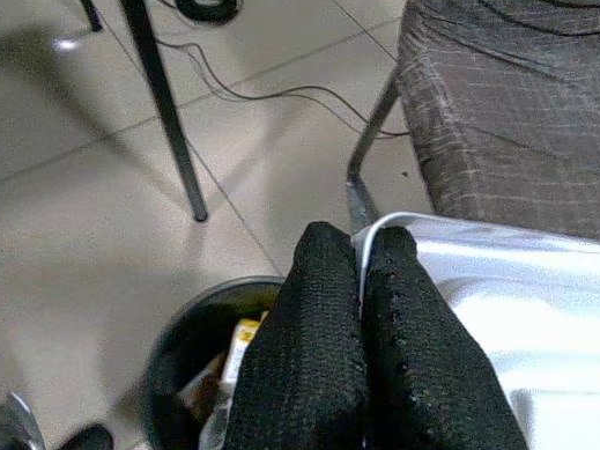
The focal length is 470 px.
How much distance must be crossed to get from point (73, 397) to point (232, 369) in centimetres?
30.0

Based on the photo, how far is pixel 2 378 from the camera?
0.74 metres

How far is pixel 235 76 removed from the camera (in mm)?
1042

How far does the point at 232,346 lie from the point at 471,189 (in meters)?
0.35

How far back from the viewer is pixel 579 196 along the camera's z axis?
446mm

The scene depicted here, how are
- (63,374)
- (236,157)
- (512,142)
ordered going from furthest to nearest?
(236,157)
(63,374)
(512,142)

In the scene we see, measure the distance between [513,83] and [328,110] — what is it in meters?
0.53

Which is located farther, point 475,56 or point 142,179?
point 142,179

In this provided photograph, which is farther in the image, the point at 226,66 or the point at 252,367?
the point at 226,66

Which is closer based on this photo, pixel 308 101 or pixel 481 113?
pixel 481 113

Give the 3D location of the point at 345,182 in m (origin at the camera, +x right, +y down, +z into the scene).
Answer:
(0.091, -0.085, 0.930)

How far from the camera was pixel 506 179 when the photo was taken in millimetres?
449

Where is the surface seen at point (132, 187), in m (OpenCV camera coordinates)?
(-0.314, -0.070, 0.899)

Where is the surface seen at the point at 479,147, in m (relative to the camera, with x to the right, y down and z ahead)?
(0.182, -0.079, 0.468)

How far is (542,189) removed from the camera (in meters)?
0.45

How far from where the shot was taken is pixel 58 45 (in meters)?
1.05

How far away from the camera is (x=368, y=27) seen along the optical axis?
1.14m

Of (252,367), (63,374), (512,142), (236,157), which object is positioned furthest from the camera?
(236,157)

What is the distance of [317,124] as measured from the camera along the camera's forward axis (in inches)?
39.07

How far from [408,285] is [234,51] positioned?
1.10 m

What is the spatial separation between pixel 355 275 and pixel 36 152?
3.288ft

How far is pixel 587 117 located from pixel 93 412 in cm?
77.3

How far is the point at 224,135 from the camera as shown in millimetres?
966
